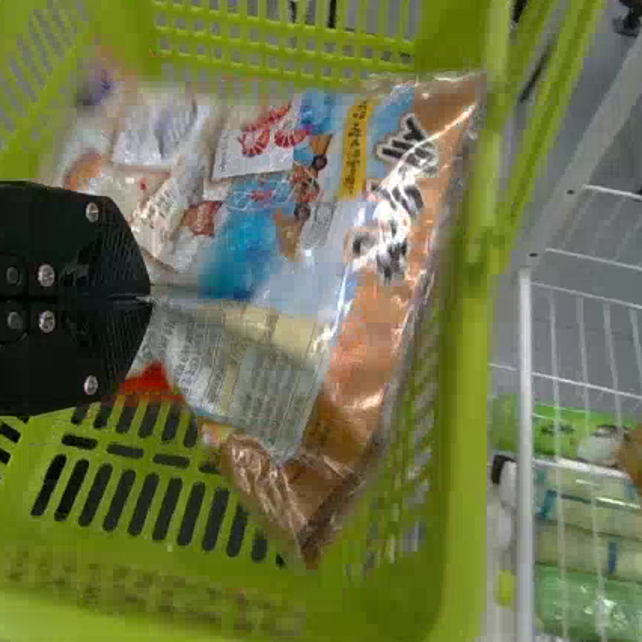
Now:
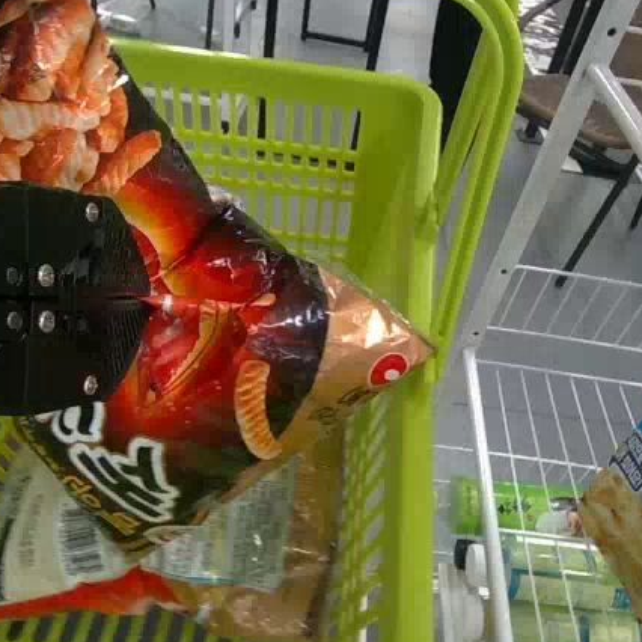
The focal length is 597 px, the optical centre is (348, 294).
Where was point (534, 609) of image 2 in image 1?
[559, 532]
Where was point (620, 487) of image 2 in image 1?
out of view
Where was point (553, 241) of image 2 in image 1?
[640, 147]
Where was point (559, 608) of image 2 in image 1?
[590, 532]
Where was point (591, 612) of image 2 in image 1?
[622, 539]
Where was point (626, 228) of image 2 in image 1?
out of view
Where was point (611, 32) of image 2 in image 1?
out of view
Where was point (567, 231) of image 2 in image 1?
out of view
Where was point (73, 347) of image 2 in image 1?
on the gripper
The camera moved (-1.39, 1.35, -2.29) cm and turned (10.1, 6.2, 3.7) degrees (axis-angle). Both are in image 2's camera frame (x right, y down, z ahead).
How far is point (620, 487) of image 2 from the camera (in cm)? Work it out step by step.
Same point in image 1: out of view, so can't triangulate
Depth by eye ~ 42.0 cm
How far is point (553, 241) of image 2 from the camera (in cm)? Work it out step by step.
Same point in image 1: (640, 147)
Lens distortion: small
With the camera's turn undone = (640, 147) rotated by (-10.1, -6.2, -3.7) degrees = (551, 244)
Disparity in y = 244 - 241 = 3 px, too small to triangulate
Depth by eye ~ 196.5 cm
